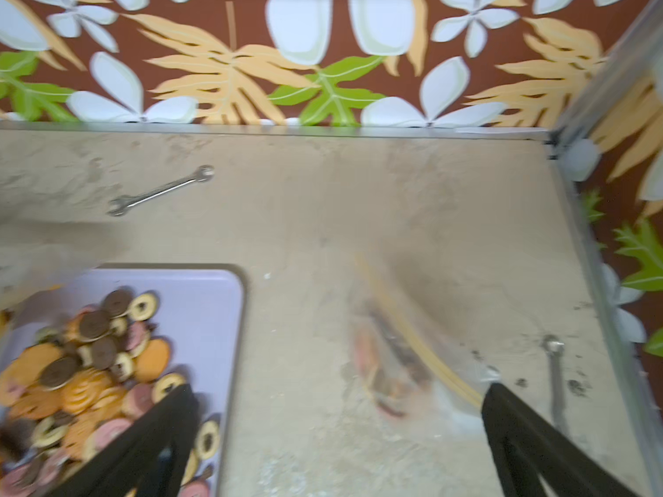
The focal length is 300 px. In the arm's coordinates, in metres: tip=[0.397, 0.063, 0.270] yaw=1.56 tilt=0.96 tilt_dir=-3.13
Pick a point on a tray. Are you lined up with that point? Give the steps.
Tray: pixel (201, 295)
Where the gripper would land if lowered straight down: (347, 403)
Gap right in the picture: about -0.182 m
Gap up in the picture: about 0.109 m
Picture right, in the arm's axes = (cos(yaw), sin(yaw)) = (cos(1.56), sin(1.56)) = (0.011, 1.000)
Picture up, in the arm's axes = (-sin(yaw), cos(yaw)) = (-1.000, 0.011)
Move = gap right * picture right + gap up * picture up = -0.182 * (0.011, 1.000) + 0.109 * (-1.000, 0.011) = (-0.111, -0.181) m
Target = tip + move = (0.397, 0.063) + (-0.111, -0.181) = (0.286, -0.118) m
Distance to move = sqrt((-0.111)^2 + (-0.181)^2) = 0.212 m
Lined up (within 0.02 m)? 0.212 >= 0.02, so no
